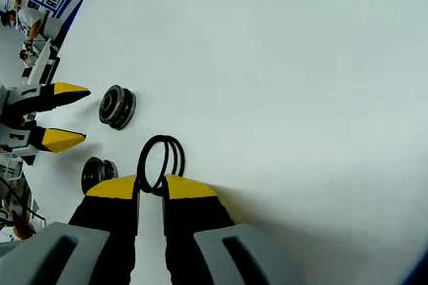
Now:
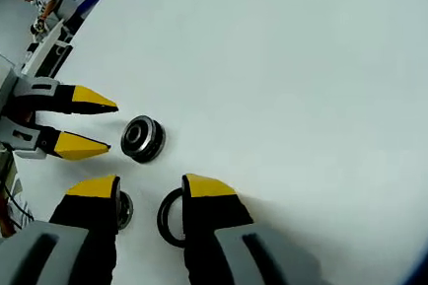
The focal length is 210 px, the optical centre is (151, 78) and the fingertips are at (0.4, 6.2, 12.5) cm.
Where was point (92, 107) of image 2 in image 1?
[70, 97]
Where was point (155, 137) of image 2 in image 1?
[124, 101]
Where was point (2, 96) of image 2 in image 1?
out of view
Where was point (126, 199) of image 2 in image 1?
[109, 165]
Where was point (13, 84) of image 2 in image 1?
[6, 96]
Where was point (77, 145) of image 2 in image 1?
[60, 137]
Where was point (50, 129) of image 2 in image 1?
[38, 128]
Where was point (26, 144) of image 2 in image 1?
[20, 143]
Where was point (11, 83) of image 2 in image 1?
[4, 95]
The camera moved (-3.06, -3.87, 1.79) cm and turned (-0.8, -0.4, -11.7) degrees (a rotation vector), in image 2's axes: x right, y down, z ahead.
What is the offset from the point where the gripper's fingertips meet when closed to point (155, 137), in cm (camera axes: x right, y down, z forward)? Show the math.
In image 1: (124, 101)
Lens distortion: small
Without the rotation = (124, 101) rotated by (0.8, 0.4, 11.7) degrees = (122, 92)
Disparity in y = 92 - 137 = -45 px
Pixels from centre = 92 - 78 = 14 px
Depth = (focal length * move down - pixels from centre * move ahead) / disparity = (210 * (-3.87) - 14 * 1.79) / (-45) = (-812.7 - 25.06) / (-45) = -837.76 / (-45) = 18.6 cm
Right of the camera ≈ 0.4 cm
Down from the camera ≈ 5.5 cm
From the fingertips = (right, down, depth) - fingertips = (0.4, 5.5, 18.6) - (0.4, 6.2, 12.5) = (0.0, -0.7, 6.1) cm
Would closing now pinch that exact spot? no
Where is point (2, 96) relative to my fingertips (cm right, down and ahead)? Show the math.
In image 1: out of view, so can't triangulate
Depth ≈ 17.7 cm
Right of the camera ≈ -15.4 cm
Down from the camera ≈ 1.9 cm
From the fingertips = (right, down, depth) - fingertips = (-15.4, 1.9, 17.7) - (0.4, 6.2, 12.5) = (-15.8, -4.3, 5.2) cm
Would closing now pinch that exact spot? no
